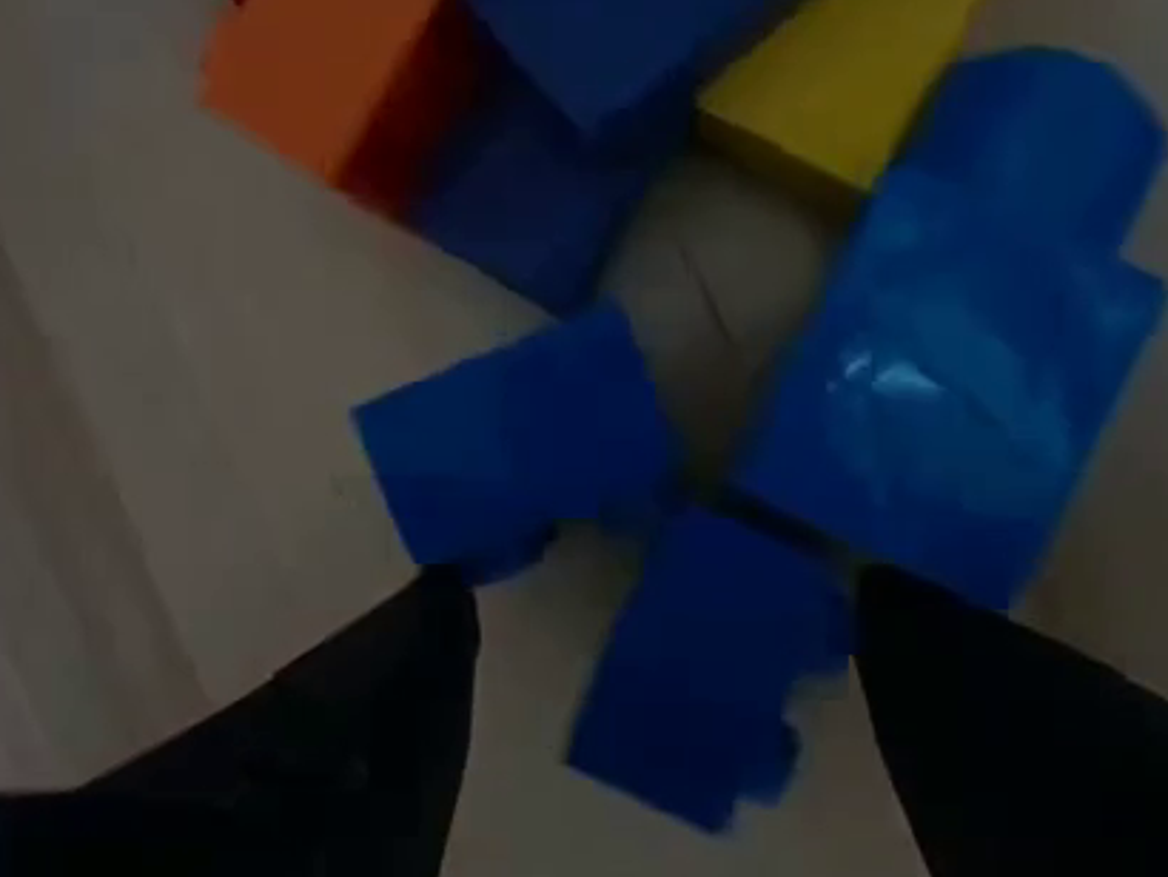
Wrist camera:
Operator: Please estimate the real-world length of the blue block at (519, 442), taking its longest visible dimension.
(A) 0.090 m (B) 0.031 m (C) 0.019 m (D) 0.053 m
Robot: B
Operator: i wonder if the blue block at (519, 442) is wider than 0.009 m
(A) Yes (B) No
Robot: A
